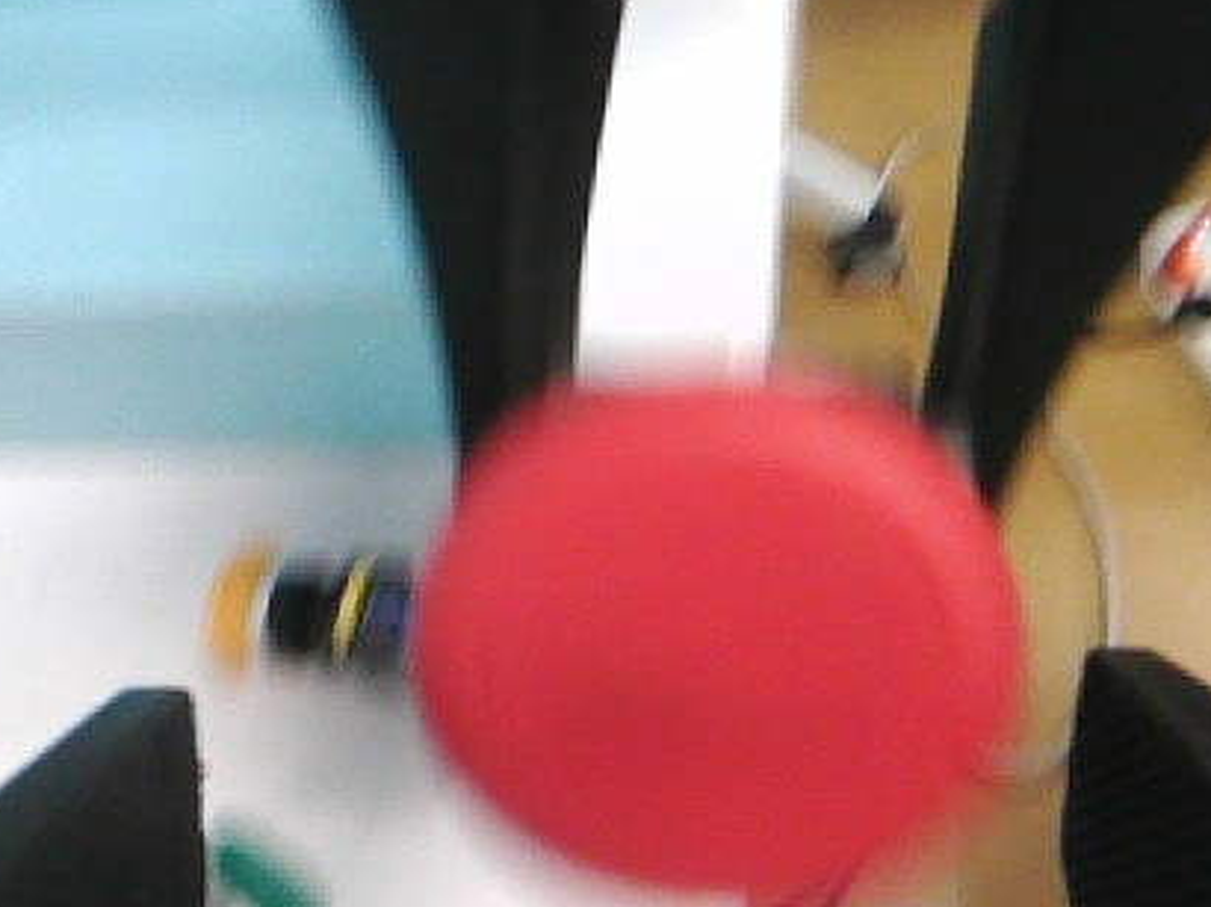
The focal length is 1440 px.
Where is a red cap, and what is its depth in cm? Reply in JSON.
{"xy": [722, 627], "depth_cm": 8.4}
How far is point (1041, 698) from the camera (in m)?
1.140
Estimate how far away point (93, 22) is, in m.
0.575
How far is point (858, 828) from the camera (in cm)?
8.5
